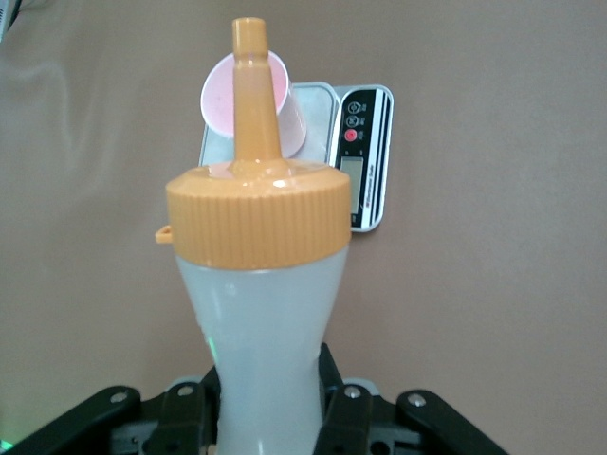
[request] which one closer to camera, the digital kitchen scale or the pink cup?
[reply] The pink cup, by the look of it.
